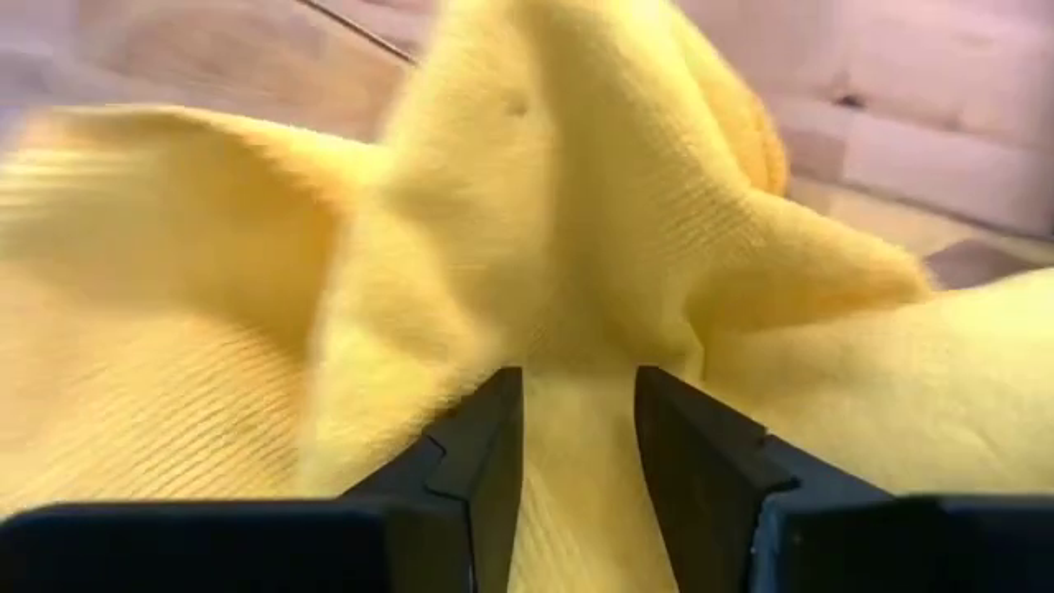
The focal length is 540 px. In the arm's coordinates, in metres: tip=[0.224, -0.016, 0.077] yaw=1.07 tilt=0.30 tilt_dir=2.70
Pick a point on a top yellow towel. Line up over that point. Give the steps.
Top yellow towel: pixel (580, 336)
Going straight down, the gripper lands at: (584, 379)
Offset right in the image ≈ -0.001 m
Offset up in the image ≈ 0.010 m
Image right, in the arm's axes = (cos(yaw), sin(yaw)) = (cos(1.07), sin(1.07)) = (0.480, 0.877)
Image up, in the arm's axes = (-sin(yaw), cos(yaw)) = (-0.877, 0.480)
Move = offset right * image right + offset up * image up = -0.001 * (0.480, 0.877) + 0.010 * (-0.877, 0.480) = (-0.009, 0.004) m
Target = tip + move = (0.224, -0.016) + (-0.009, 0.004) = (0.215, -0.012) m
Length of the move = sqrt((-0.009)^2 + 0.004^2) = 0.010 m
Lined up before the move (within 0.02 m)? 0.010 < 0.02, so yes
